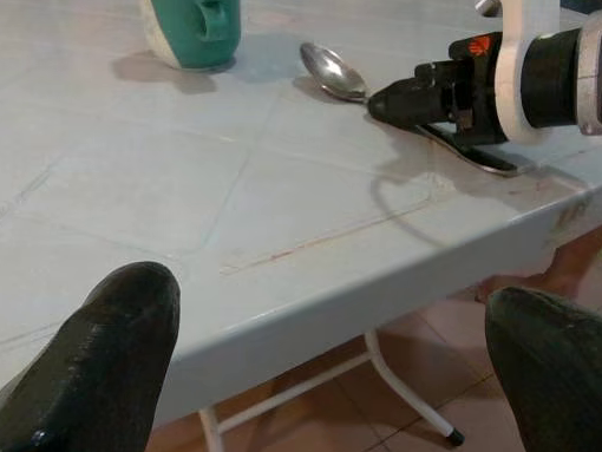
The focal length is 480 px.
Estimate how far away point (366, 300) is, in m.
0.218
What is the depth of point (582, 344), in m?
0.071
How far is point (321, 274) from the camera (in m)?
0.211
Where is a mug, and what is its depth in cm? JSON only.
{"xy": [195, 25], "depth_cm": 34.6}
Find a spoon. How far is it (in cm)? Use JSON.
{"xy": [332, 70], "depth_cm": 35.3}
